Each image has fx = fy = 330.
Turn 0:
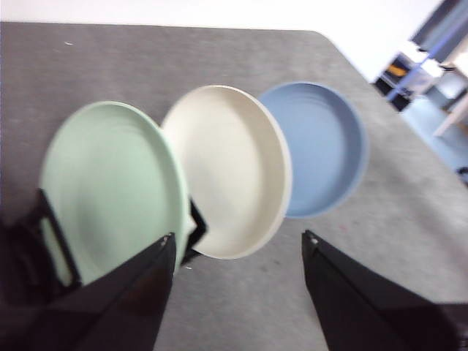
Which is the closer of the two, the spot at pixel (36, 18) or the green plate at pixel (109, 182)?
The green plate at pixel (109, 182).
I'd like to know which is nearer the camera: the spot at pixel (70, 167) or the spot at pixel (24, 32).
The spot at pixel (70, 167).
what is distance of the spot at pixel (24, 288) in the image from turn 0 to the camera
326 millimetres.
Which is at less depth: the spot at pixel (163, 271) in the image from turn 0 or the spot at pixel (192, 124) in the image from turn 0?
The spot at pixel (163, 271) in the image from turn 0.
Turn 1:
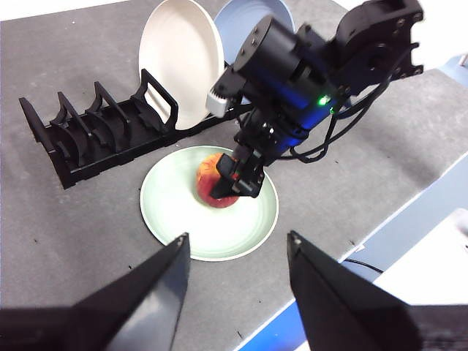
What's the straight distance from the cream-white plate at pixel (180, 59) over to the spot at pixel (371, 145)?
393 millimetres.
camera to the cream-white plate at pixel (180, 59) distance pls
555 millimetres.
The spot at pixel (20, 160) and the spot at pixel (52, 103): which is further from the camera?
The spot at pixel (52, 103).
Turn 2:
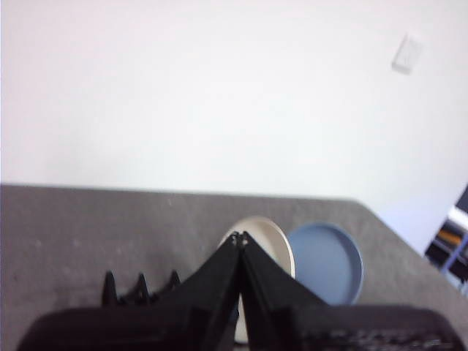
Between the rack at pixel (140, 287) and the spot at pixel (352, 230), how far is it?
705 millimetres.
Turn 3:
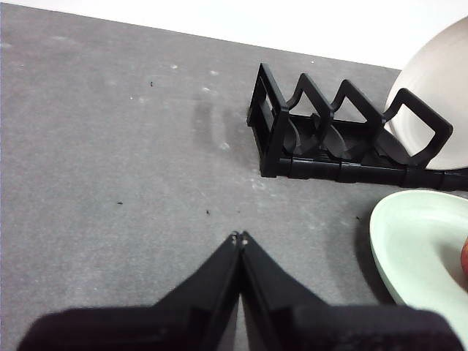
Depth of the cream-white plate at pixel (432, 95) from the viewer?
433 millimetres.
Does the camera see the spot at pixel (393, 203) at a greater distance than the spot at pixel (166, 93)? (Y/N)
N.
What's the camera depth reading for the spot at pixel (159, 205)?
286 millimetres.
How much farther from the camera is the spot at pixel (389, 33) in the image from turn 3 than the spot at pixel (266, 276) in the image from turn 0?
286 millimetres.
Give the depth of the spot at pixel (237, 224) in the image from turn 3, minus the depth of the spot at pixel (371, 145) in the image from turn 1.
-362 millimetres.
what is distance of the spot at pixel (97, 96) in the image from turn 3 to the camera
413 millimetres.
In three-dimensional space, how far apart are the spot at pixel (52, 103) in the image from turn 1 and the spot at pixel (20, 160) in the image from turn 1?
131 millimetres.
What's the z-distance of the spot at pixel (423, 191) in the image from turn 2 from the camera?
1394 millimetres.
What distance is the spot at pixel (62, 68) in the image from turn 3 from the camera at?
454 millimetres.
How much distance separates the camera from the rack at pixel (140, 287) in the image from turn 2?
549 millimetres.
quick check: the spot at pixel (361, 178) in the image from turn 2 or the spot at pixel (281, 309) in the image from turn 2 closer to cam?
The spot at pixel (281, 309) in the image from turn 2.
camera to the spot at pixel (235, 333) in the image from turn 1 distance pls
401 millimetres.
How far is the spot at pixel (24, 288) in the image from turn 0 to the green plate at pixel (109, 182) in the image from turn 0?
130 millimetres.
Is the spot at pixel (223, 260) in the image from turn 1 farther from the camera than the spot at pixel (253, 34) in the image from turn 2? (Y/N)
N.
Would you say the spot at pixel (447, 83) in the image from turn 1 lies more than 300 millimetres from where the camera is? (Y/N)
Y.
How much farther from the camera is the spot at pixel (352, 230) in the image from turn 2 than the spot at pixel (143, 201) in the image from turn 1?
570 millimetres.
